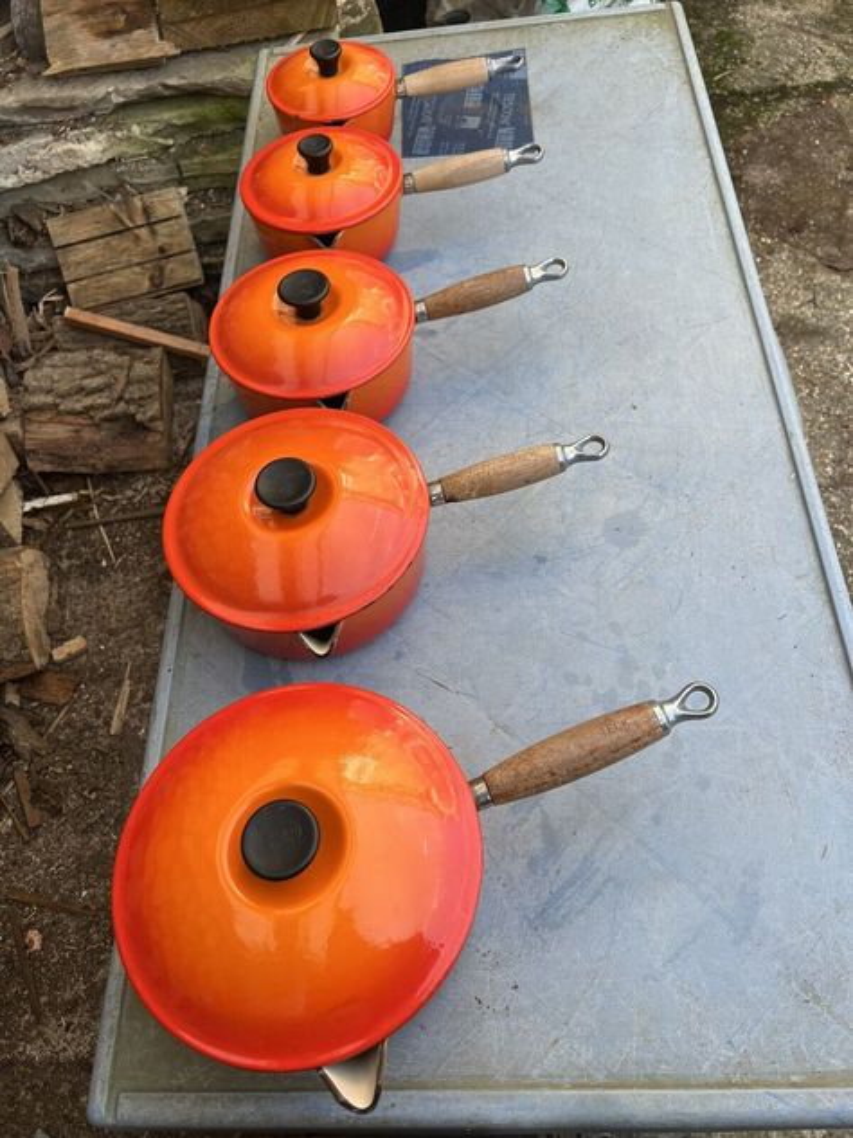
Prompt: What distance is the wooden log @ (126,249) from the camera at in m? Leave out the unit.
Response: 1.77

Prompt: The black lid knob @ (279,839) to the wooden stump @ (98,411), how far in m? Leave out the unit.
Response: 1.00

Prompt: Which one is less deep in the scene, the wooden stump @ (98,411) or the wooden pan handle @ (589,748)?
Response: wooden pan handle

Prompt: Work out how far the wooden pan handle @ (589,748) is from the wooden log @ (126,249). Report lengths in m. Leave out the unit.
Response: 1.25

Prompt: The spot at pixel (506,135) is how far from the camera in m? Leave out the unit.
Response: 1.30

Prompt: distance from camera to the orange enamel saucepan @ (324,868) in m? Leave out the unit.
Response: 0.74

